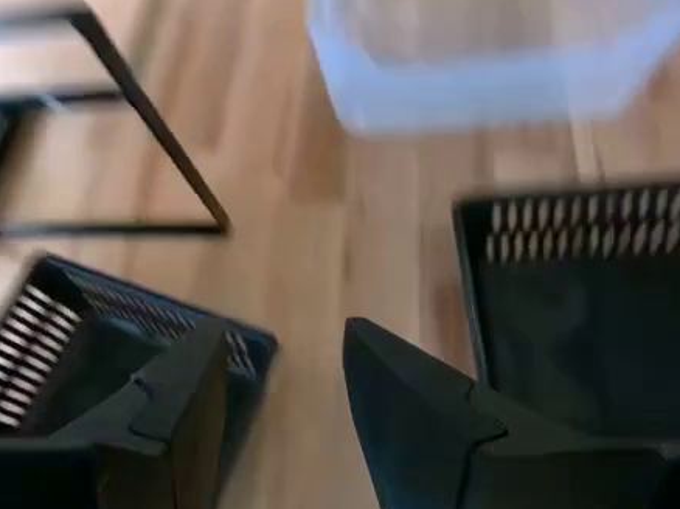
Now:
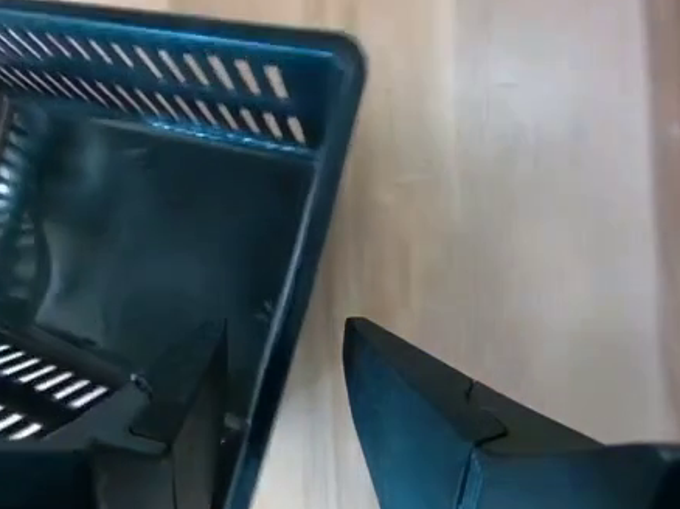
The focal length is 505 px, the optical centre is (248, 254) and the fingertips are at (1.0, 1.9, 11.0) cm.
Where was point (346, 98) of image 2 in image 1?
[267, 363]
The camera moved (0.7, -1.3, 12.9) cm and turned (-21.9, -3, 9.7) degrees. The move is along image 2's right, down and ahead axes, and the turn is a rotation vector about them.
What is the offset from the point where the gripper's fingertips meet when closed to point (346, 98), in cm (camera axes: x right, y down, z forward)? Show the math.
Match in image 1: (267, 363)
Lens distortion: too large to triangulate
Depth ≈ 9.6 cm
Right of the camera = (x - centre x) * depth / focal length = (346 - 248) * 9.6 / 505 = 1.9 cm
Down from the camera = (y - centre y) * depth / focal length = (98 - 254) * 9.6 / 505 = -3.0 cm
From the fingertips = (right, down, depth) - fingertips = (1.9, -3.0, 9.6) - (1.0, 1.9, 11.0) = (0.9, -4.9, -1.4) cm
Between the fingers? no
